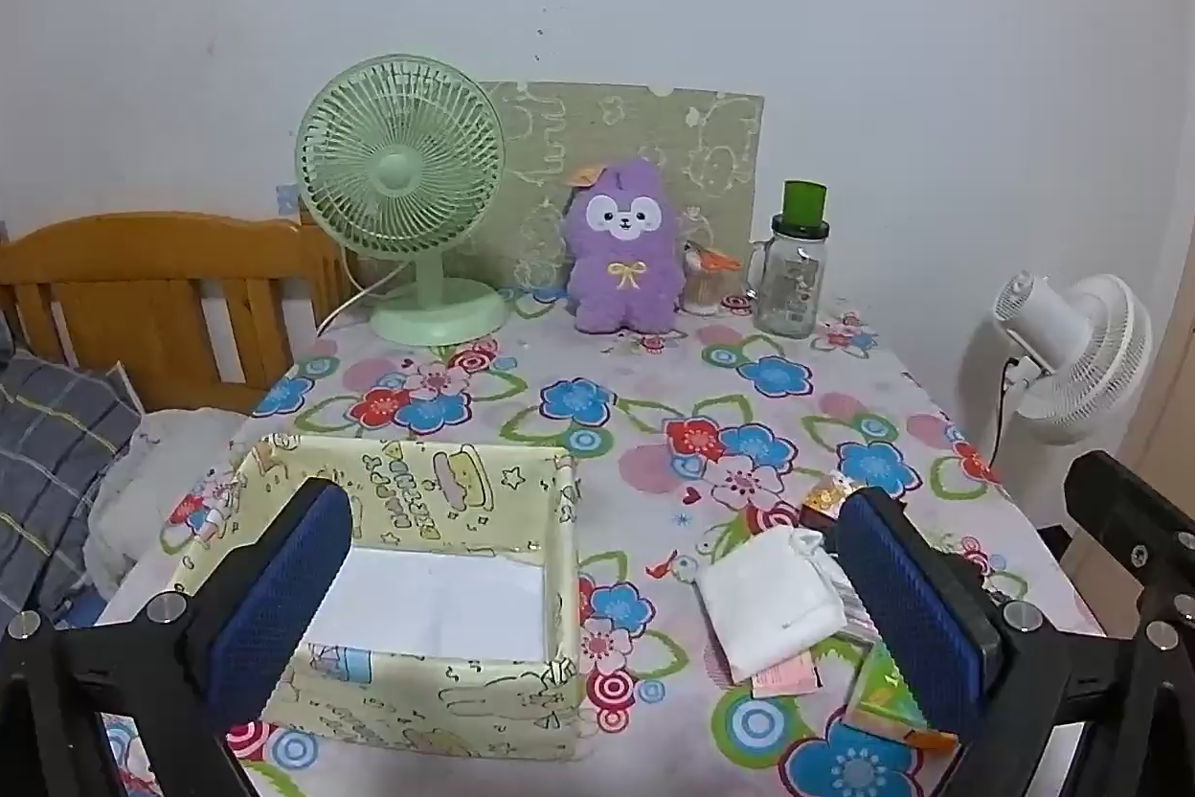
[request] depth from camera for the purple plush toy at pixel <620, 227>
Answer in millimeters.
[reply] 705 millimeters
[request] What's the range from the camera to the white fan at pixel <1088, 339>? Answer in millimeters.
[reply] 660 millimeters
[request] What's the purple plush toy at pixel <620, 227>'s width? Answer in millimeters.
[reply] 132 millimeters
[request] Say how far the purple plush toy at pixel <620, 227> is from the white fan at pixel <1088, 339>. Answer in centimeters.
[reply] 73.7 centimeters
